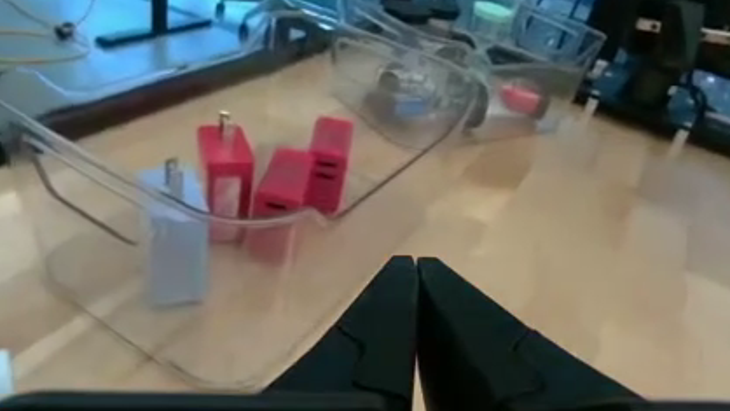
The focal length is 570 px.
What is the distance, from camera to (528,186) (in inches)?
19.61

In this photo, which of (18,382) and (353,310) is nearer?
(353,310)

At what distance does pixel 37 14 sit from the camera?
114.69 inches

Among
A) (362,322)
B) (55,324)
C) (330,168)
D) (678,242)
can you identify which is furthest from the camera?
(678,242)

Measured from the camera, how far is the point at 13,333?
0.876 ft

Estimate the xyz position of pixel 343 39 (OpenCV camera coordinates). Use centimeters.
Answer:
(-2.2, -16.5, 55.4)

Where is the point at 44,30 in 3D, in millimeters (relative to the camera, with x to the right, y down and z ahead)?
(-1609, -876, 2761)

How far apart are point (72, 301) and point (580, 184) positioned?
425 mm

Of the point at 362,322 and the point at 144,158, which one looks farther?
the point at 144,158

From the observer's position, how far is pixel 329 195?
0.391 metres

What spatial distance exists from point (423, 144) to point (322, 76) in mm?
166

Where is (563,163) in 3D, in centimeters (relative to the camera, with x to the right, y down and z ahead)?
(19.3, -4.1, 55.3)

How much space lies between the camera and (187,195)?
0.933 feet

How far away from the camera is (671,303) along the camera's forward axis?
39.3 cm

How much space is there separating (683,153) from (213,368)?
0.585m

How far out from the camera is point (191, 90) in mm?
512

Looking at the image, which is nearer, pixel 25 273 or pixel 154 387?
pixel 154 387

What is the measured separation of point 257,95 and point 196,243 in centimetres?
28.9

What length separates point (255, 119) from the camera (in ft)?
1.642

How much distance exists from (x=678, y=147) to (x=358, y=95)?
0.383 metres

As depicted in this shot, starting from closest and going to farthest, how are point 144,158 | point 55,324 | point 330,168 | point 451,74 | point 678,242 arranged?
point 55,324 < point 330,168 < point 144,158 < point 678,242 < point 451,74

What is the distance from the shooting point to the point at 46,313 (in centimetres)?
27.9

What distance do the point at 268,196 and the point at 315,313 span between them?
7.1cm
